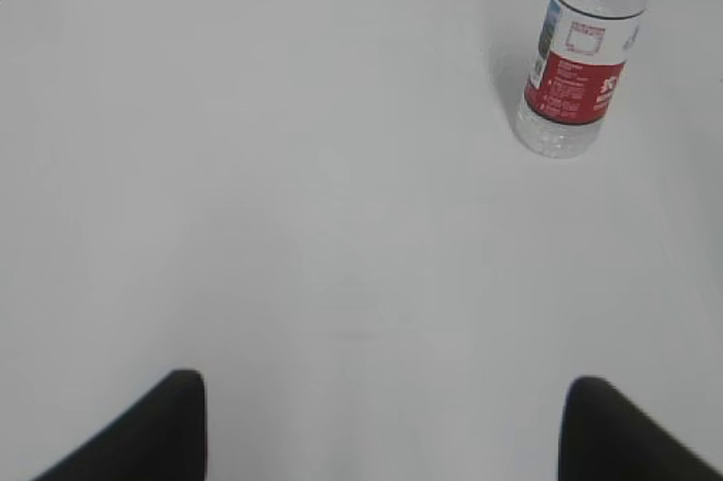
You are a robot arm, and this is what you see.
right of the claw: the bottle at [580, 47]?
Yes.
To have my jaws aim straight at the bottle at [580, 47], which way in my camera view: up or down?
Up.
How far into the scene is the bottle at [580, 47], counting from the camera? No need to be exact.
45 cm.
